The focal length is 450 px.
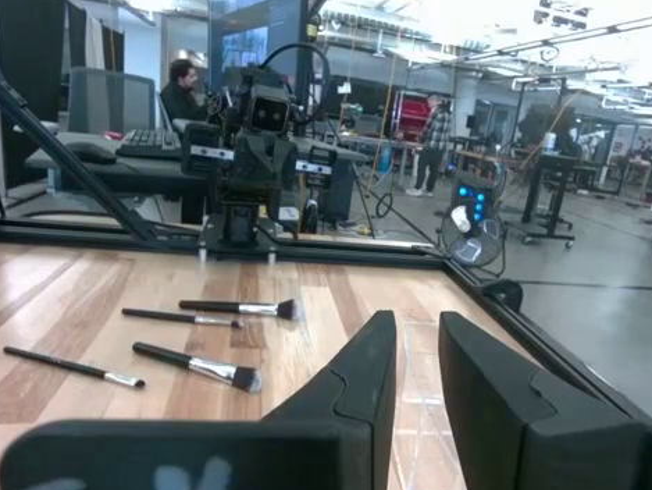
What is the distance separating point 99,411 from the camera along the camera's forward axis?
37.4cm

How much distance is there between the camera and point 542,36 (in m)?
4.77

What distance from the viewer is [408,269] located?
79.7cm

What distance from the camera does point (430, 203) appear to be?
180.72 inches

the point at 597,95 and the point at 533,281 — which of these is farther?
the point at 597,95

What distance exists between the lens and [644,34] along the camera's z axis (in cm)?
448.4

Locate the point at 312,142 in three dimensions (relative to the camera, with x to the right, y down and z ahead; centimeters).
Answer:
(-1.7, -13.7, 61.2)

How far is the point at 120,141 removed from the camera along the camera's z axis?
1.29m

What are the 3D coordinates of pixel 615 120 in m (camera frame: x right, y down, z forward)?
(3.234, -1.397, 4.733)

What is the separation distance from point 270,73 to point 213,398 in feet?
1.35

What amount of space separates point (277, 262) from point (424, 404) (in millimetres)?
395

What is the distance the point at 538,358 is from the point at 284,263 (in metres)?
0.41

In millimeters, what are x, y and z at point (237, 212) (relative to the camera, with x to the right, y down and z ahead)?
(-139, -52, 740)

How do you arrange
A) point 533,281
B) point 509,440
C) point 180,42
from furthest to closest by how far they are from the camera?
1. point 180,42
2. point 533,281
3. point 509,440

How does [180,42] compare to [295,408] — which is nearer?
[295,408]

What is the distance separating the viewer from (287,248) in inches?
30.54

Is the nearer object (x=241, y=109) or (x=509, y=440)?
(x=509, y=440)

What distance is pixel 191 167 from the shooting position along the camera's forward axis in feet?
1.81

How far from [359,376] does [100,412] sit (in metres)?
0.37

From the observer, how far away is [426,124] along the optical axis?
15.924 ft

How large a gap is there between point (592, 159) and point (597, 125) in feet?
1.19

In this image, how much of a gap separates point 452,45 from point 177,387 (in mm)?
5238

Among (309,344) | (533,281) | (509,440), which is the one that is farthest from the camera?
(533,281)
